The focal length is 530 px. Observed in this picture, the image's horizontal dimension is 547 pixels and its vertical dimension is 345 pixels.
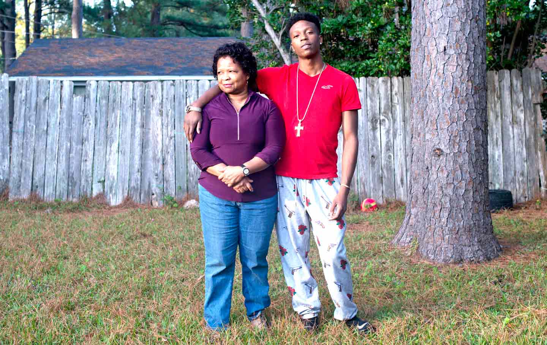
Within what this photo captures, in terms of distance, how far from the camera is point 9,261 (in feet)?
15.9

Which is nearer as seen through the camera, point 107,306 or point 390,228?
point 107,306

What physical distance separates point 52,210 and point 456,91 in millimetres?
5702

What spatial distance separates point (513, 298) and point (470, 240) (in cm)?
107

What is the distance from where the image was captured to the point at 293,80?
127 inches

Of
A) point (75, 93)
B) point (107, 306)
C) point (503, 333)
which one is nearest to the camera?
point (503, 333)

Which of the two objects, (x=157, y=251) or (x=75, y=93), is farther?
(x=75, y=93)

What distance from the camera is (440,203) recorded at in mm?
4863

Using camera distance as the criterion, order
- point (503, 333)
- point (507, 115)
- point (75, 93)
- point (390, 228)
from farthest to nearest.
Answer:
point (75, 93) → point (507, 115) → point (390, 228) → point (503, 333)

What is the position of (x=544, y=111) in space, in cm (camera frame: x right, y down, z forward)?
(455, -102, 884)

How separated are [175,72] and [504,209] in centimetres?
952

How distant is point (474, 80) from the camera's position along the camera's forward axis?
16.0 ft

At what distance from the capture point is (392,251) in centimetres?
516

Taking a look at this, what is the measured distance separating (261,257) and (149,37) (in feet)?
50.7

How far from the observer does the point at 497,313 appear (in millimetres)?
3508

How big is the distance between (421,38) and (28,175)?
6066mm

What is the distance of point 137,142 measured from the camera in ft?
26.5

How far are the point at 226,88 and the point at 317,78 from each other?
1.80 ft

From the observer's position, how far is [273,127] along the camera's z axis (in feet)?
10.0

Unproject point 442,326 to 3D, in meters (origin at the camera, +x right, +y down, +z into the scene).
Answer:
(1.07, 0.97, 3.33)

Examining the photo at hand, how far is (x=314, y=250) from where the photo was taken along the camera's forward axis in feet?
17.3

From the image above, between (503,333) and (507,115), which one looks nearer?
(503,333)

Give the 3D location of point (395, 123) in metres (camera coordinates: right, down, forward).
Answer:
(1.81, -0.73, 7.81)
